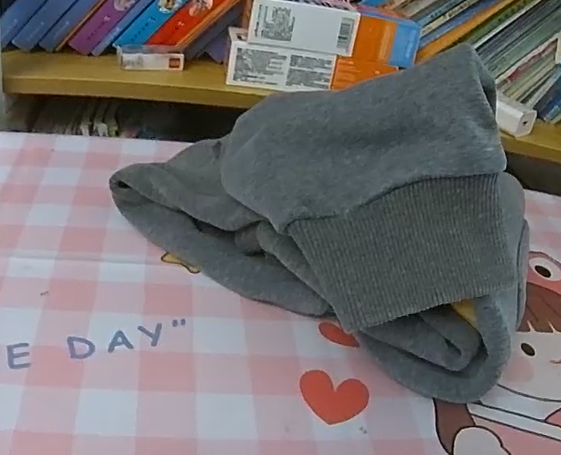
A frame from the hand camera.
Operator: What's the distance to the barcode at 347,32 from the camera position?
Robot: 47.2 centimetres
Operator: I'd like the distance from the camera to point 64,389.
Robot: 24.3 centimetres
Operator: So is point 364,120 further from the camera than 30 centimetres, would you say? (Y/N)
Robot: N
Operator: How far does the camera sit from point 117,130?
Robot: 52.6 centimetres
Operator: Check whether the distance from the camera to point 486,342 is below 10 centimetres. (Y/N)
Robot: N
